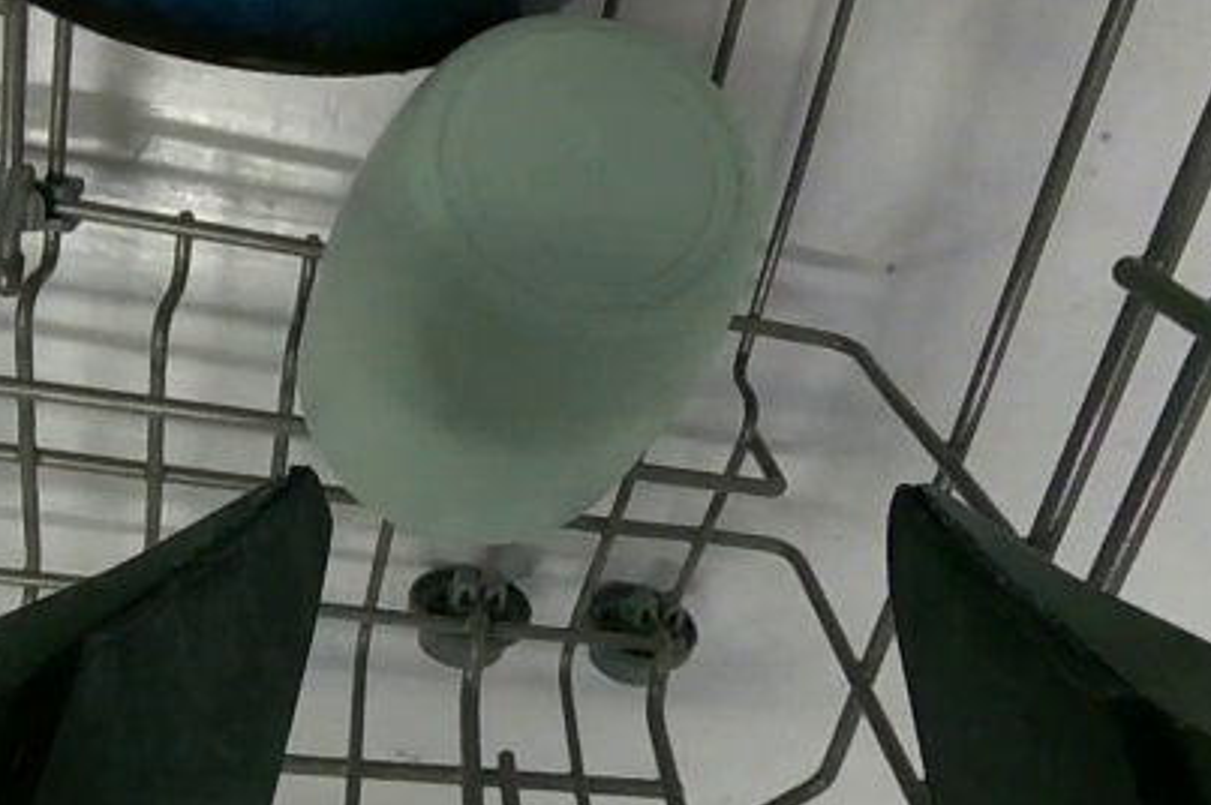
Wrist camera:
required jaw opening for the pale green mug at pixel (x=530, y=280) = 61 millimetres
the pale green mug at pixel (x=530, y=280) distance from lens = 163 millimetres
